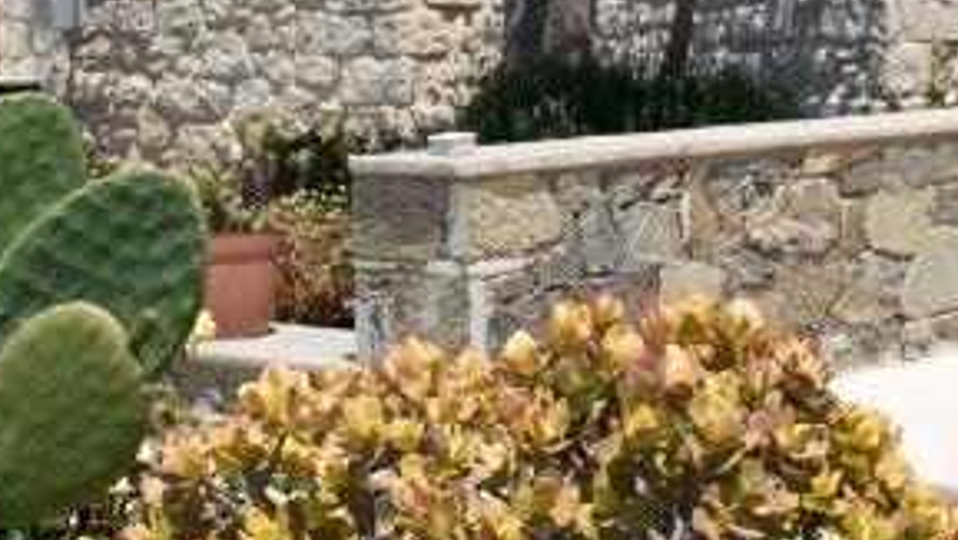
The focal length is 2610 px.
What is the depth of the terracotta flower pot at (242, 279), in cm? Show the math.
Endpoints: (242, 233), (242, 341)
Physical size ≈ 38.4 cm
Size in the image = 341 − 233 = 108 px
Distance = focal length × physical size / size in the image = 2610 × 38.4 / 108 = 928.0 cm
